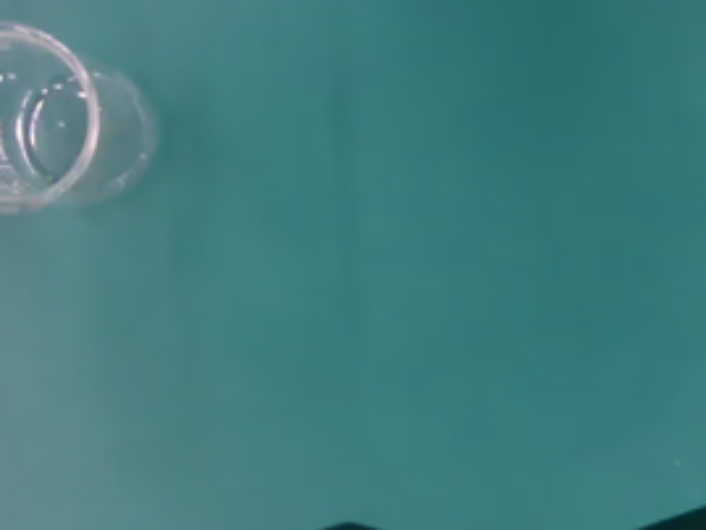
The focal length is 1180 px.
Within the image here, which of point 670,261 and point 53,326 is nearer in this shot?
point 670,261

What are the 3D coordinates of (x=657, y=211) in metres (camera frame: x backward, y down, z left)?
(-0.434, -0.020, -0.114)

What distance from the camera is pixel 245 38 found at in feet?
1.481

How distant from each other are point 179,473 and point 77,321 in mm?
68

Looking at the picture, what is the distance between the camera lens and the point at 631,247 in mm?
437

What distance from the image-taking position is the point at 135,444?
0.466m

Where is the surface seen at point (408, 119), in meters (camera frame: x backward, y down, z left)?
(-0.445, -0.055, -0.020)

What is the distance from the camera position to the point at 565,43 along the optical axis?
43.6 cm

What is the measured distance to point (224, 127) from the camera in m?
0.455

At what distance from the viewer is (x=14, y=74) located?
1.519ft

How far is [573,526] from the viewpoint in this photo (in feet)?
1.462

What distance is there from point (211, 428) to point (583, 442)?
0.140 m

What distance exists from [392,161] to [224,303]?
3.24 inches

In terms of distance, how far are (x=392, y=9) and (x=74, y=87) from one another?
121mm

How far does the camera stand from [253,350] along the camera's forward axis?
45.8cm

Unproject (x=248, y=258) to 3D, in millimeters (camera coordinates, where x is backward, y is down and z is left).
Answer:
(-456, -3, 39)

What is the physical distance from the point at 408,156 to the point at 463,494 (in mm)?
130

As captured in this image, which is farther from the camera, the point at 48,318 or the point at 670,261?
the point at 48,318

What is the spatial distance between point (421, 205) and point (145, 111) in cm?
10.8

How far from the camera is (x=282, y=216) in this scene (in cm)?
45.4
